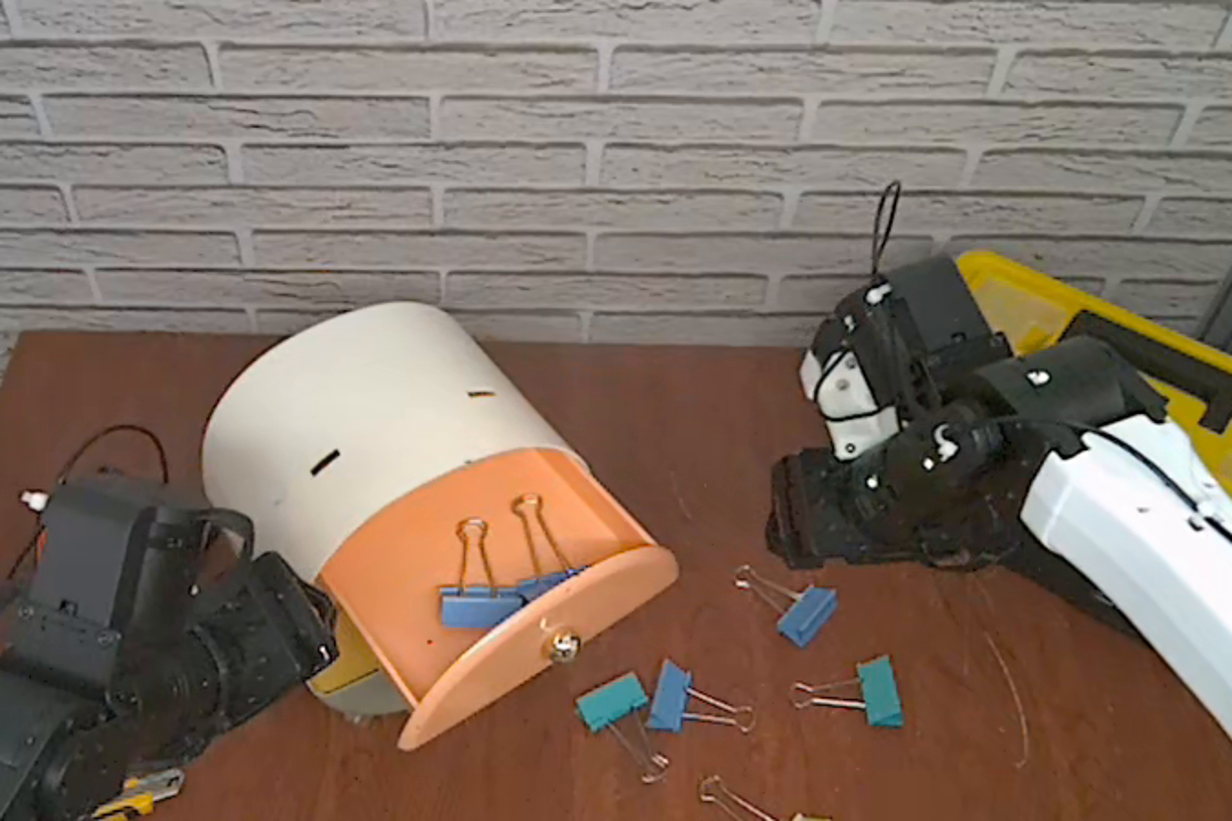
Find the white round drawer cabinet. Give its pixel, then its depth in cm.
(353, 407), 90.3 cm
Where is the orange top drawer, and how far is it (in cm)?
(391, 586), 84.3 cm
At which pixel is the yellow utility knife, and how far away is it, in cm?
(141, 794), 93.5 cm
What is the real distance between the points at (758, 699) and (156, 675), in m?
0.549
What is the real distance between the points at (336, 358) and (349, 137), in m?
0.283
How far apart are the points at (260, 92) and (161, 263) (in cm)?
21.3
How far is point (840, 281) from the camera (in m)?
1.226
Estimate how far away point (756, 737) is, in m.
0.986
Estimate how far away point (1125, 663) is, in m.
1.026
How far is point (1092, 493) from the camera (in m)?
0.556
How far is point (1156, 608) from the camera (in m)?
0.544
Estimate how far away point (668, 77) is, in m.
1.054
